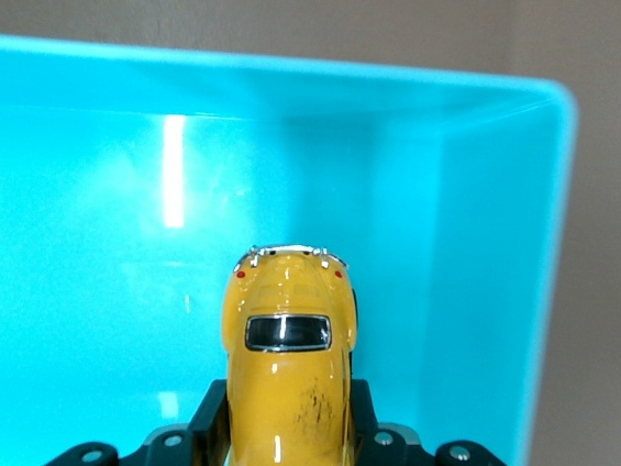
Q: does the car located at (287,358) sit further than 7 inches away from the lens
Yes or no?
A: No.
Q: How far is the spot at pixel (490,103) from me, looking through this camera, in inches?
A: 7.2
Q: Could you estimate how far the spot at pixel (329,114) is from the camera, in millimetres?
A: 228
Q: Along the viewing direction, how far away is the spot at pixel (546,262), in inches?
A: 6.9
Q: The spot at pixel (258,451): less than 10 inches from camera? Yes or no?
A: Yes.
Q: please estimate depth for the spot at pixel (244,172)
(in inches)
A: 9.7
